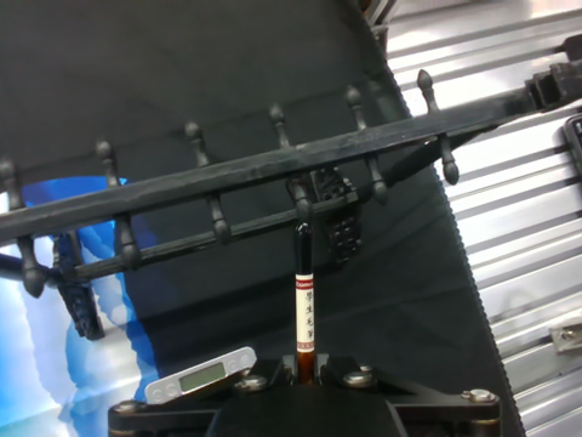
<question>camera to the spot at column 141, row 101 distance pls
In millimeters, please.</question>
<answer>566 millimeters.</answer>
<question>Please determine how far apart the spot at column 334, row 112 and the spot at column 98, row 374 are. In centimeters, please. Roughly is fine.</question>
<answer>35 centimeters.</answer>
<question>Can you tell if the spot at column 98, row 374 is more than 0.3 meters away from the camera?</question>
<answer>Yep.</answer>
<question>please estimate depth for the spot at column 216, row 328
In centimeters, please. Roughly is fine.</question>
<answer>54 centimeters.</answer>
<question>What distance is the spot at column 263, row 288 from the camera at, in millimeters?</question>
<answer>558 millimeters.</answer>
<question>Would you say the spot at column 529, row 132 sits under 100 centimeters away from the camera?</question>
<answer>Yep.</answer>
